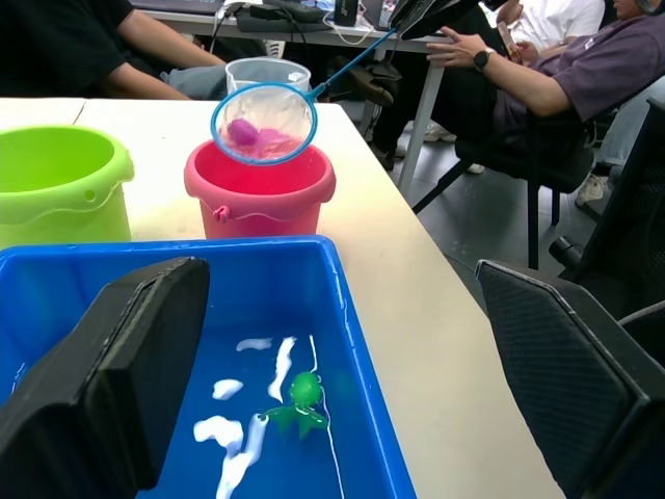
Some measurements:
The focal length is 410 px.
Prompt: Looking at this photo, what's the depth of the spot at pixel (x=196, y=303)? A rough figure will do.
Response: Close to 9 centimetres.

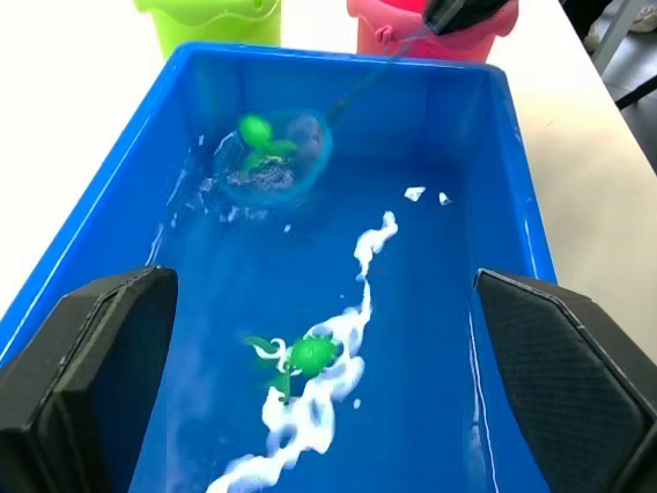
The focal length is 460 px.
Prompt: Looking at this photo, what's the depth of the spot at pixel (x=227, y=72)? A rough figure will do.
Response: Close to 27 centimetres.

